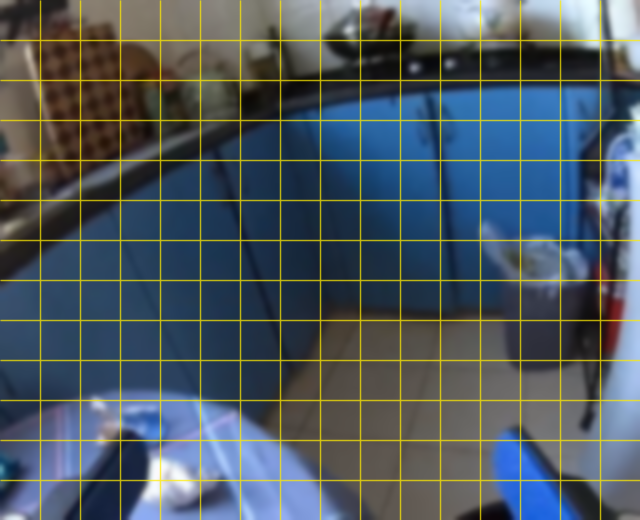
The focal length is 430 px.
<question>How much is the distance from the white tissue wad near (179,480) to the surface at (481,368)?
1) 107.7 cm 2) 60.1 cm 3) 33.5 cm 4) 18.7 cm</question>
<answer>1)</answer>
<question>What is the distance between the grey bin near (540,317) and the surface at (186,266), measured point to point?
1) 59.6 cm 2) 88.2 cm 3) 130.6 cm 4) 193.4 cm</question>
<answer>2)</answer>
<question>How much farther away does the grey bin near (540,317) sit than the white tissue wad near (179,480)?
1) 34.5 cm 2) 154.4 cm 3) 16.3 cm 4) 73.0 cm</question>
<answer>4)</answer>
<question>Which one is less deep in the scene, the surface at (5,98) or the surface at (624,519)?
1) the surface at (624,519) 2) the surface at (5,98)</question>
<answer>1)</answer>
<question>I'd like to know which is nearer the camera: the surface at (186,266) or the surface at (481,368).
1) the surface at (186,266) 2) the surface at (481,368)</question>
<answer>1)</answer>
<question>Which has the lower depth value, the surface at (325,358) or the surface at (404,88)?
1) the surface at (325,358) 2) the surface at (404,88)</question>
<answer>2)</answer>
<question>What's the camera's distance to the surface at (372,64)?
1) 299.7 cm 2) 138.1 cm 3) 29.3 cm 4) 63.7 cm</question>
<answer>2)</answer>
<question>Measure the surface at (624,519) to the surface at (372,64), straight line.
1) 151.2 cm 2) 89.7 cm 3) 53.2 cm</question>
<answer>1)</answer>
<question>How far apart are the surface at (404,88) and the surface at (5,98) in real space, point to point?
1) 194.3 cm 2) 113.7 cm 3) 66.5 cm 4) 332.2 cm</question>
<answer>2)</answer>
